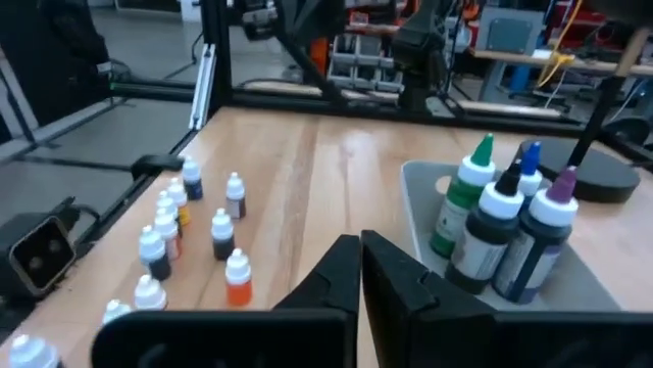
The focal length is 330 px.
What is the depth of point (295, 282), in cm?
28.0
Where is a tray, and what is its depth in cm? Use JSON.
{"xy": [572, 292], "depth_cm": 24.6}
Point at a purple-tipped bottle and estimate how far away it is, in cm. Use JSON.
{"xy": [534, 250], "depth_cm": 24.7}
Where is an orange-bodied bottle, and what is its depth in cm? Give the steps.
Location: (239, 270)
Edge pixels: (225, 278), (250, 276)
Apparent span = sqrt((250 - 225)^2 + (278 - 276)^2) = 25 px
Physical span: about 1.8 cm
Distance = focal length * physical span / apparent span = 330 * 1.8 / 25 = 23.8 cm
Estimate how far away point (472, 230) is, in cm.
25.4
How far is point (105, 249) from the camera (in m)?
0.292
